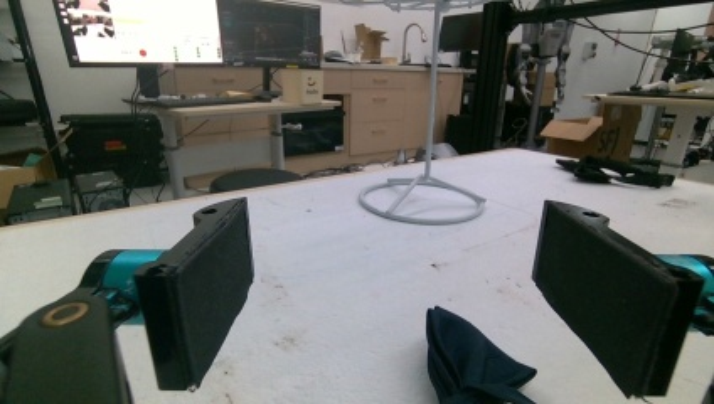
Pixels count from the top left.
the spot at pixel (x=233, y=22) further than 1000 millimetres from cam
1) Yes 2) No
1) Yes
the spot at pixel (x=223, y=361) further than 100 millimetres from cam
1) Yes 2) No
1) Yes
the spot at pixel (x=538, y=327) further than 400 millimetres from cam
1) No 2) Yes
1) No
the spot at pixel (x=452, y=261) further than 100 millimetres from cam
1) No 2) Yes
2) Yes
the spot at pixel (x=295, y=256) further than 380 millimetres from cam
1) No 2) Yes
1) No
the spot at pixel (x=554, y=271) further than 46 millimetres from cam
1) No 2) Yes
2) Yes
